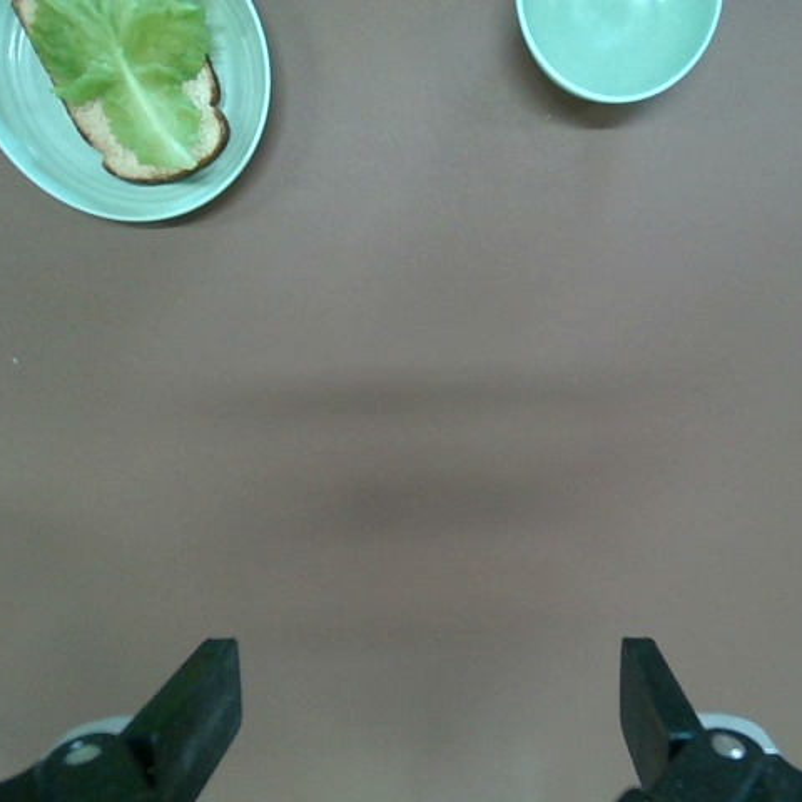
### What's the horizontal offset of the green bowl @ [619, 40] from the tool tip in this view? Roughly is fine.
11 centimetres to the right.

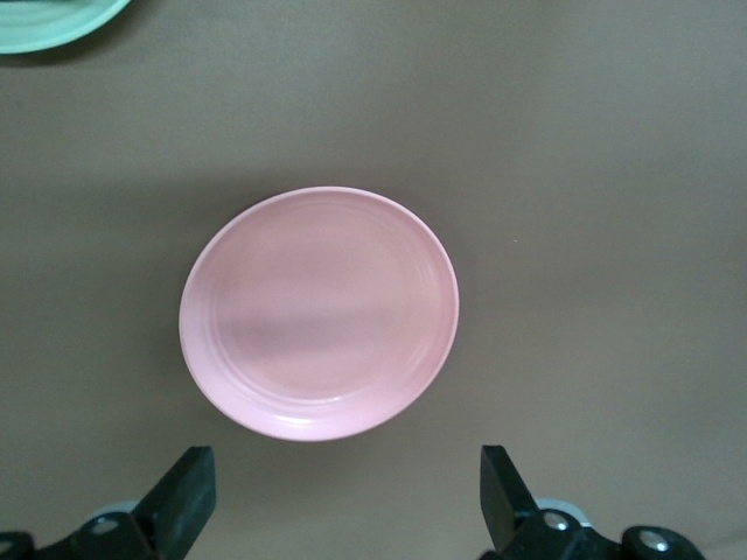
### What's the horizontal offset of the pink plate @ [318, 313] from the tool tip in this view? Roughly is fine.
3 centimetres to the left.

